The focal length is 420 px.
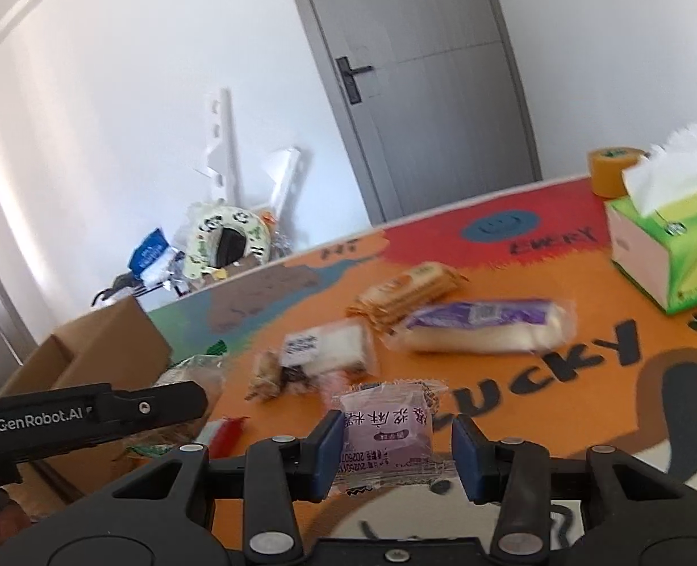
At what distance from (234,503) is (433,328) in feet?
0.585

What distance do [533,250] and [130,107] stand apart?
6.954ft

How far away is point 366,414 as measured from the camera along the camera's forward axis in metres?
0.132

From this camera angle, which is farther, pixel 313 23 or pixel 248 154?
pixel 248 154

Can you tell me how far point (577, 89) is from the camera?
1.171 m

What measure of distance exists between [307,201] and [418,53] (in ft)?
2.863

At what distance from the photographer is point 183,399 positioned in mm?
170

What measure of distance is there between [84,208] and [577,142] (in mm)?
2438

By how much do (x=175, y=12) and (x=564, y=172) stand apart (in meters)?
1.935

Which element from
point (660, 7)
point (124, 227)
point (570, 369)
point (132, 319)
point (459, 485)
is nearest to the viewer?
point (459, 485)

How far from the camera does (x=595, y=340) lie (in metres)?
0.251

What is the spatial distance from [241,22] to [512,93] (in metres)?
1.295

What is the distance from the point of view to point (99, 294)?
6.943 feet

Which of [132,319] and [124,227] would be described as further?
[124,227]

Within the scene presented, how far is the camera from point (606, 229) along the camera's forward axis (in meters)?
0.380

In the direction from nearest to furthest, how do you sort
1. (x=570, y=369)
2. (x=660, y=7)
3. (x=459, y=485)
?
1. (x=459, y=485)
2. (x=570, y=369)
3. (x=660, y=7)

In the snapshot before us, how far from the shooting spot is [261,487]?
73 mm

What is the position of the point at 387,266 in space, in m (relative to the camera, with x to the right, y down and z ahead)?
(0.044, -0.019, 0.479)

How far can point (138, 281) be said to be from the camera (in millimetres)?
2099

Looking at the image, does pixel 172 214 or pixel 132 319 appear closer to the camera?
pixel 132 319

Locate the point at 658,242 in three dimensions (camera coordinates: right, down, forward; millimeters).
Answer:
(203, -32, 227)

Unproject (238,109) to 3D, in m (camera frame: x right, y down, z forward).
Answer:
(-0.525, -0.815, 1.833)

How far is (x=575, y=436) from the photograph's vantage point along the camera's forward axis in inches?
7.58
